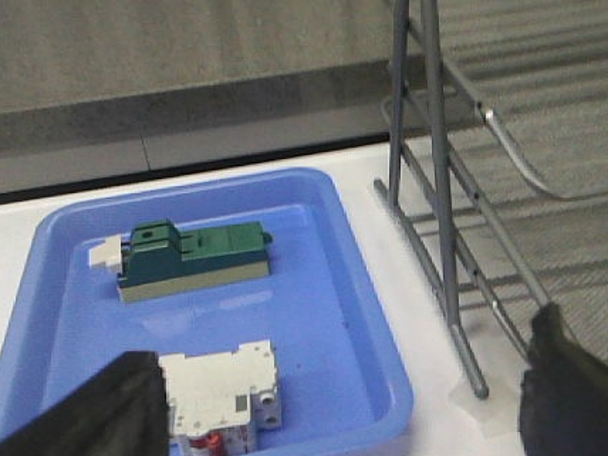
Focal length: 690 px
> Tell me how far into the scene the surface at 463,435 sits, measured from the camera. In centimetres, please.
roughly 42.5 centimetres
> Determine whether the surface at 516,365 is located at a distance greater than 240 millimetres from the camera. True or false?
true
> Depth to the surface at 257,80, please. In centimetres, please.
roughly 68.4 centimetres
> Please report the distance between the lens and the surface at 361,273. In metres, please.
roughly 0.518 metres
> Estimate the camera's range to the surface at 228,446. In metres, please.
roughly 0.413 metres
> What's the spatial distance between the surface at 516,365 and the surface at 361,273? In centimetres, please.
roughly 12.8 centimetres
